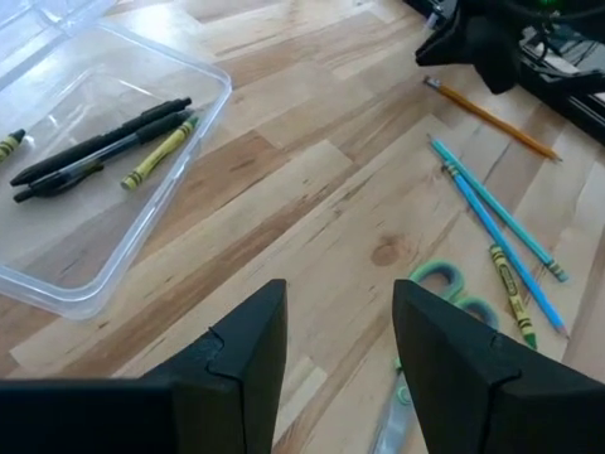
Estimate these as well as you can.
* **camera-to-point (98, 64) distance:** 0.338 meters
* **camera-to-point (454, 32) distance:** 0.411 meters
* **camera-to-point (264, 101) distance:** 0.375 meters
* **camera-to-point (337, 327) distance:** 0.269 meters
